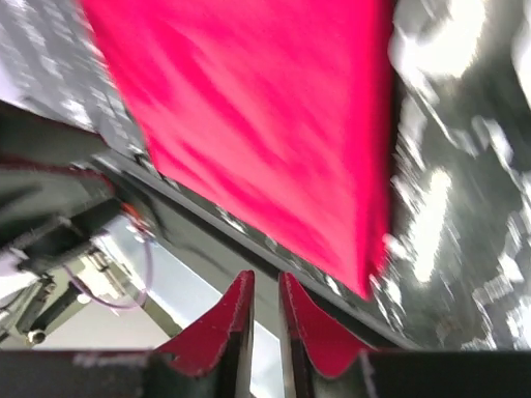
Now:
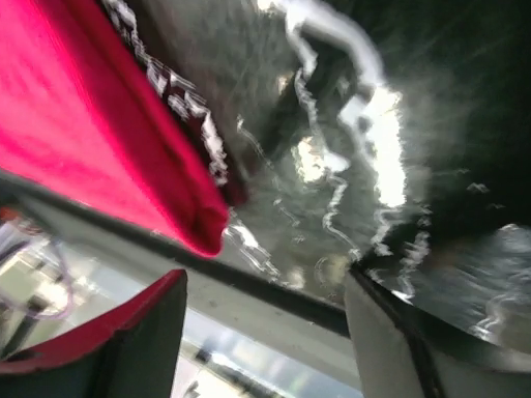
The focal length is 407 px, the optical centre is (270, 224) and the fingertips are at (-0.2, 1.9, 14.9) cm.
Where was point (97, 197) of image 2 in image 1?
[280, 233]
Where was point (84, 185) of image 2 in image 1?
[274, 223]
